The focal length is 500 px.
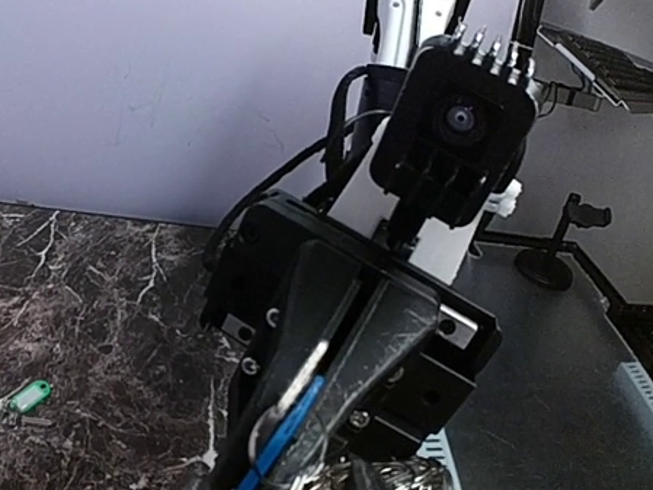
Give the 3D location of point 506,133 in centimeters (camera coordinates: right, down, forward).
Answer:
(4.7, -2.8, 12.1)

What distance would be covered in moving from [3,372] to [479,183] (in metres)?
0.503

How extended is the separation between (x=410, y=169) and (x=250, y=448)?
8.6 cm

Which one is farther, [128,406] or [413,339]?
[128,406]

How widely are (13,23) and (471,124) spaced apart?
79.7 cm

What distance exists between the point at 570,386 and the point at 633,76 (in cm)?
53.7

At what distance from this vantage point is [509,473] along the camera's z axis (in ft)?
1.502

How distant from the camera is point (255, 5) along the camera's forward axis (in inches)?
26.12

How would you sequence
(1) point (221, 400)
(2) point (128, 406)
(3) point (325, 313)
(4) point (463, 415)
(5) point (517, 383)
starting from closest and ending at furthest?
(3) point (325, 313) → (2) point (128, 406) → (1) point (221, 400) → (4) point (463, 415) → (5) point (517, 383)

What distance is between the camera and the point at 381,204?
0.170 m

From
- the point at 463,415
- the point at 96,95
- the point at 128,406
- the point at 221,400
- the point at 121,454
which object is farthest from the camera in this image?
the point at 96,95

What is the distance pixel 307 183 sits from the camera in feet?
2.675

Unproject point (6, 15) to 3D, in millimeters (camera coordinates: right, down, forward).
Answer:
(-501, -366, 618)

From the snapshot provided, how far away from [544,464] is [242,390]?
0.457m

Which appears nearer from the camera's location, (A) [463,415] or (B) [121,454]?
(B) [121,454]

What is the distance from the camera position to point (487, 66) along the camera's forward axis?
114mm

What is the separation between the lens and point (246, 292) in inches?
6.94

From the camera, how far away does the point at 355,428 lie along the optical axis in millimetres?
157

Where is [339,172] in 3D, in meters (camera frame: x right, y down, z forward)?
(0.006, -0.034, 0.233)

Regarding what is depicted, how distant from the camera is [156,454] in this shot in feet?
1.341

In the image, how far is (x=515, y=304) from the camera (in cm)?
73.4

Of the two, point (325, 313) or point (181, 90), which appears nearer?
point (325, 313)

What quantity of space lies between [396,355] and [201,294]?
1.710ft
